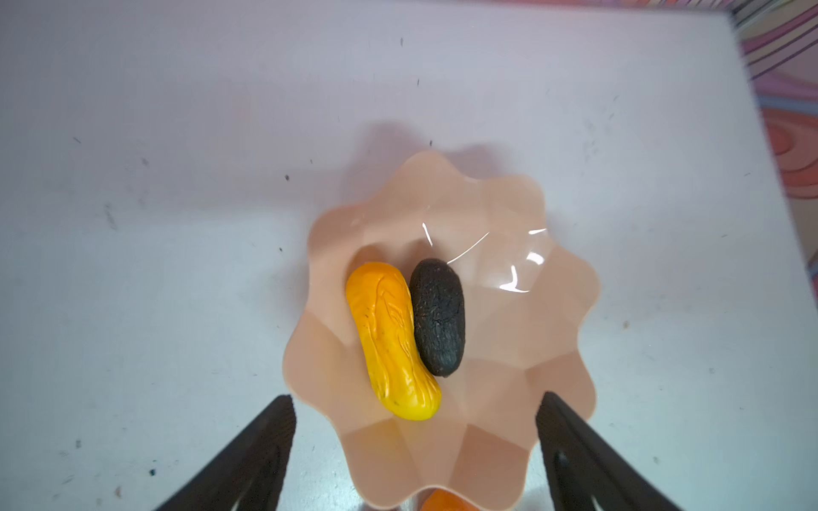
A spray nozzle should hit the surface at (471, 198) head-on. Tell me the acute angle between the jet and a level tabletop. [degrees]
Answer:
43°
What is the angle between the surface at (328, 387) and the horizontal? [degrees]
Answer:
49°
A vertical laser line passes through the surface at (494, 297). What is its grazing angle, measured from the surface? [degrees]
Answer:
71°
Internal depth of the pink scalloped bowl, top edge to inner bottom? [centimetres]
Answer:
6 cm
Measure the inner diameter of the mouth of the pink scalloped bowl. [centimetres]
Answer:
23 cm
